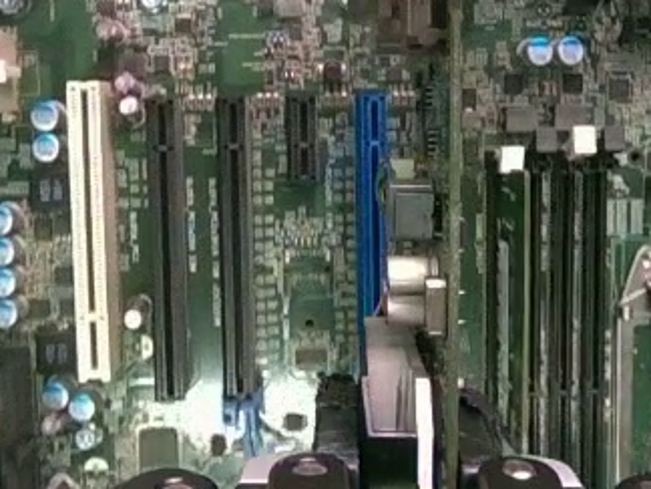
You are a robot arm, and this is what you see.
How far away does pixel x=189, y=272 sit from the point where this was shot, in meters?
0.243 m from the camera.
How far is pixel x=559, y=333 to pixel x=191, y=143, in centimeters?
Just about 12.7 cm.
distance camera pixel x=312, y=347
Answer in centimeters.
Its depth is about 24.8 cm.
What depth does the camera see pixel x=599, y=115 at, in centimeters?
Maybe 23.9 cm.
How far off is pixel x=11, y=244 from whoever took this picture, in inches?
9.2 in from the camera.
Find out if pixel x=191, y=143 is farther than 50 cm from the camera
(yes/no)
No.
